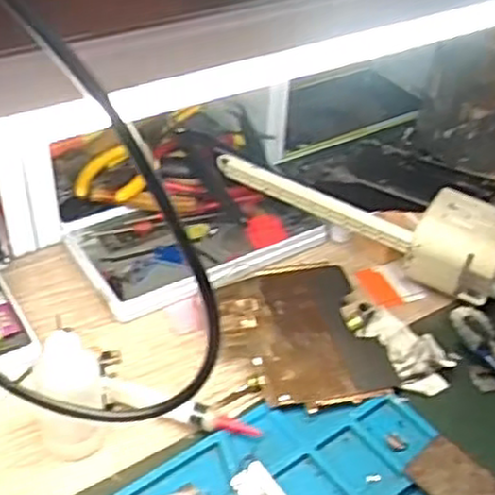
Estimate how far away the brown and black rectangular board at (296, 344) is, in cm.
47.4
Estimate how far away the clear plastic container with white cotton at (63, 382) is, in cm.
38.8
